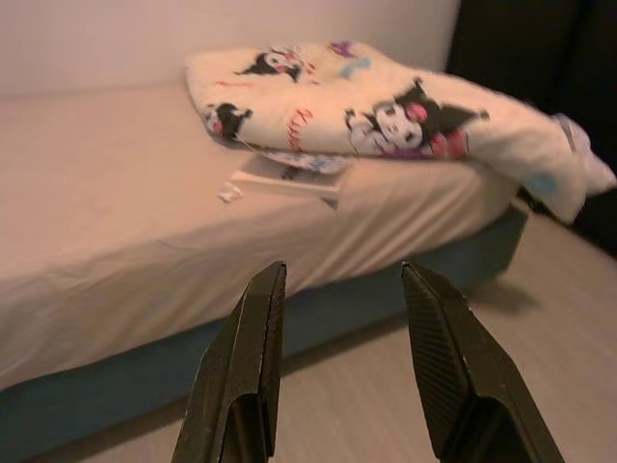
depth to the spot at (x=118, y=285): 56.3 cm
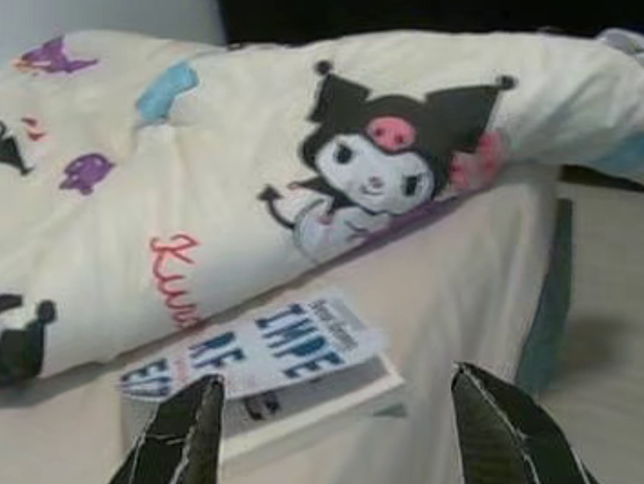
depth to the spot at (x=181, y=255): 61.1 cm
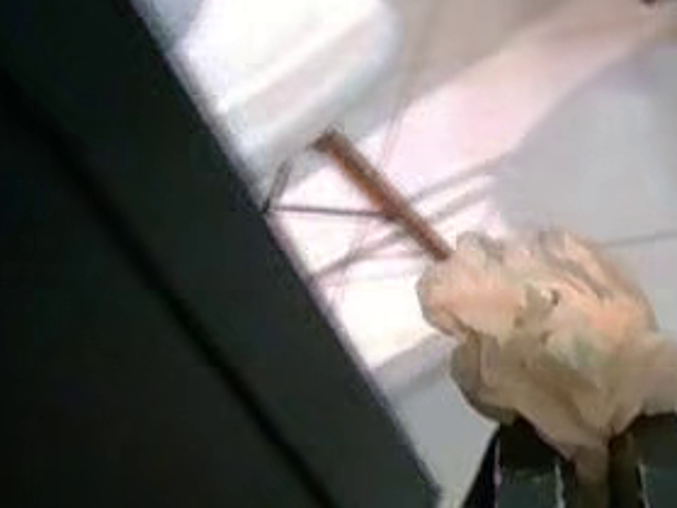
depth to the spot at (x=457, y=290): 9.9 cm
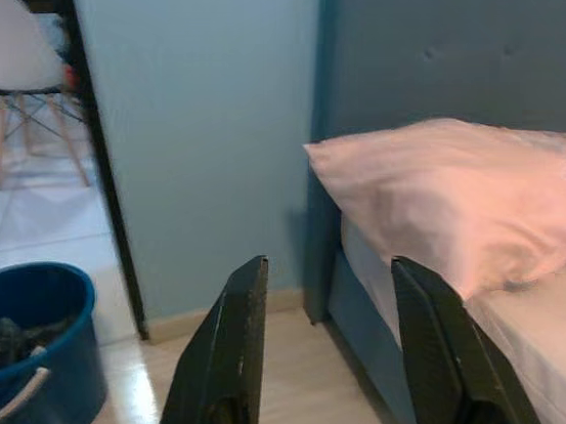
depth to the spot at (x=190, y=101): 77.9 cm
